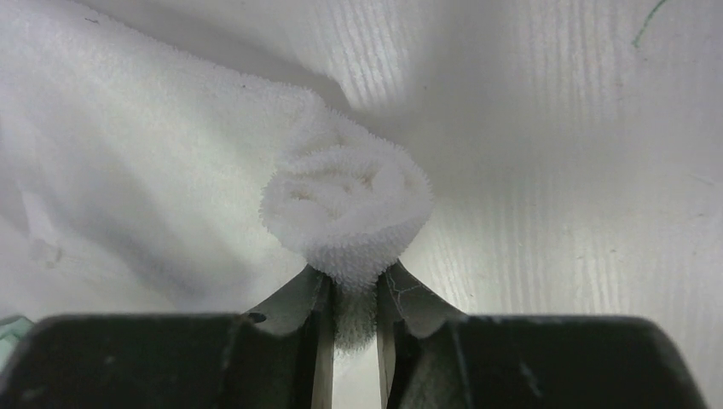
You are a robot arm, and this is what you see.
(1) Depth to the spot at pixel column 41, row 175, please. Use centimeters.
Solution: 21.1 centimeters
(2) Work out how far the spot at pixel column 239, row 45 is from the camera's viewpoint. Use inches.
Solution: 5.2 inches
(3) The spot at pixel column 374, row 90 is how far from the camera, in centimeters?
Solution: 12.9 centimeters
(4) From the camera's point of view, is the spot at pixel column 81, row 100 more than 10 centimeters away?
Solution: yes
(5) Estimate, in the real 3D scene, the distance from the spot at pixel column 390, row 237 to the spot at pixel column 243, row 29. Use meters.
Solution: 0.089 meters
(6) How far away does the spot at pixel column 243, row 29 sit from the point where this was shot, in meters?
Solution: 0.128 meters
